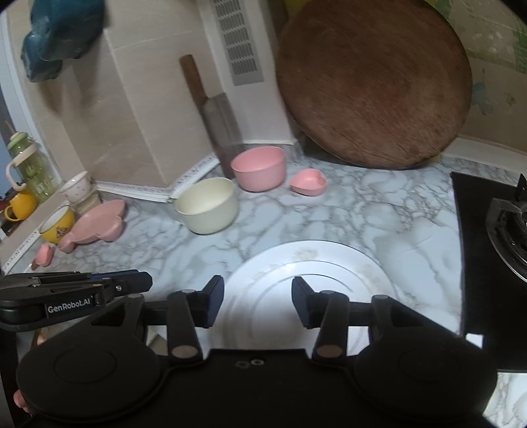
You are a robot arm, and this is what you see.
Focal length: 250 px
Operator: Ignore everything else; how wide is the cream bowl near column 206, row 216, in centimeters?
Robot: Width-wise, the cream bowl near column 206, row 216 comes in at 10.1 centimeters.
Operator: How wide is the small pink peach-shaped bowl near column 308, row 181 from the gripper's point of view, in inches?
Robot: To grasp the small pink peach-shaped bowl near column 308, row 181, the gripper must open about 2.8 inches.
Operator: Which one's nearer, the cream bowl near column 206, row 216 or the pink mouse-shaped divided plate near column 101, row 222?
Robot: In this photo, of the cream bowl near column 206, row 216 and the pink mouse-shaped divided plate near column 101, row 222, the one closer to the camera is the cream bowl.
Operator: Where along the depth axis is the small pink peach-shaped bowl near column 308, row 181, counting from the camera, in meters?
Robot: The small pink peach-shaped bowl near column 308, row 181 is at a depth of 0.460 meters.
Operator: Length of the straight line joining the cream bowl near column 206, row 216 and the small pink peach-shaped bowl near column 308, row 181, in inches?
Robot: The vector from the cream bowl near column 206, row 216 to the small pink peach-shaped bowl near column 308, row 181 has a length of 8.1 inches.
